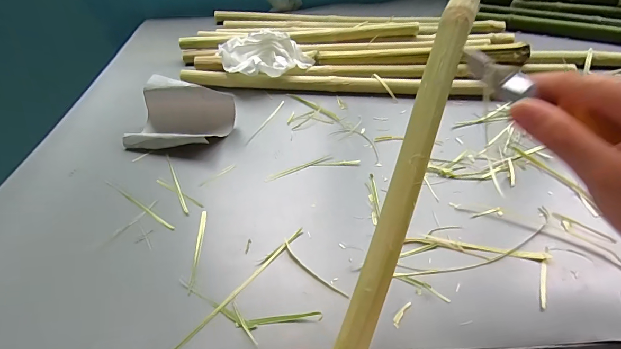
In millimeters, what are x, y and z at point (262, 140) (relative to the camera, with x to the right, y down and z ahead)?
(-59, -41, 434)

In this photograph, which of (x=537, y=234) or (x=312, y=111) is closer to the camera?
(x=537, y=234)

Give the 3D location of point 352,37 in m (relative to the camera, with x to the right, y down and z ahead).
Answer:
(0.067, -0.218, 0.568)

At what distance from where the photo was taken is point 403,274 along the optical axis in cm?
29.9

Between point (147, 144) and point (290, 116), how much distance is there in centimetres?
17.7

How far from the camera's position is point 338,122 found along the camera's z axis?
1.493 ft

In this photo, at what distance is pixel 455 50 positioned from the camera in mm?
217

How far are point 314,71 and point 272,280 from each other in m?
0.30

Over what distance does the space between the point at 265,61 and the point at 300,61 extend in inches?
2.03

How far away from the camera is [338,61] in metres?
0.53

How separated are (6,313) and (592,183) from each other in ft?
1.77

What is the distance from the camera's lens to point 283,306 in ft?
1.17

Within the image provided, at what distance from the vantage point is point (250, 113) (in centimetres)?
48.1

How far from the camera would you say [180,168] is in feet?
1.32

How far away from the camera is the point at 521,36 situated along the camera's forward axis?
612mm

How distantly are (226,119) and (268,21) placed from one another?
287 mm

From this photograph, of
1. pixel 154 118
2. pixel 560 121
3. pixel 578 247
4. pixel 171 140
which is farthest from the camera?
pixel 154 118

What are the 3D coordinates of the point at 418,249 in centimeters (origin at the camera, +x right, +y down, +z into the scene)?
(9.6, 6.6, 31.7)

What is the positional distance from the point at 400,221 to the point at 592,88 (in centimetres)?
12.9

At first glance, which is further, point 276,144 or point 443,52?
point 276,144

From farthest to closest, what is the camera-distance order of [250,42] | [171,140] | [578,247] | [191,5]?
[191,5]
[250,42]
[171,140]
[578,247]

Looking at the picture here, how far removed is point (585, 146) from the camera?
7.68 inches

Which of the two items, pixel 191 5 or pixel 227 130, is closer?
pixel 227 130
